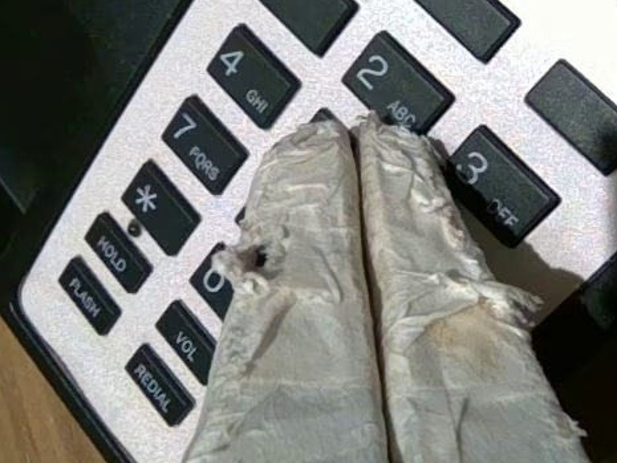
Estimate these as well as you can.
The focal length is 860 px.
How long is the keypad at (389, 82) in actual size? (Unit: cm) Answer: Looks like 1.5 centimeters.
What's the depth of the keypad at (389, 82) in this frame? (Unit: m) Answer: The depth is 0.122 meters.
